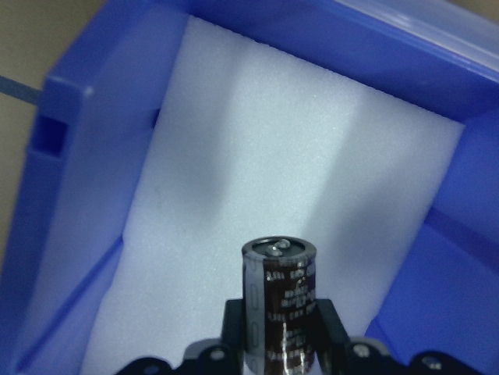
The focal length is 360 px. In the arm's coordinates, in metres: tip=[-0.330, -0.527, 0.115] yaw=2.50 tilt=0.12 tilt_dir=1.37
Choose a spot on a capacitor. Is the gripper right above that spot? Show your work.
Capacitor: at (277, 263)
Spot straight below the gripper: (278, 320)
Gap right in the image: about -0.003 m
Gap up in the image: about 0.037 m
Image right, in the arm's axes = (cos(yaw), sin(yaw)) = (cos(2.50), sin(2.50)) = (-0.801, 0.598)
Image up, in the arm's axes = (-sin(yaw), cos(yaw)) = (-0.598, -0.801)
Move = gap right * image right + gap up * image up = -0.003 * (-0.801, 0.598) + 0.037 * (-0.598, -0.801) = (-0.020, -0.031) m
New position = tip + move = (-0.330, -0.527) + (-0.020, -0.031) = (-0.350, -0.558) m
Length of the move = sqrt((-0.020)^2 + (-0.031)^2) = 0.037 m
Lined up (within 0.02 m)? 0.037 >= 0.02, so no
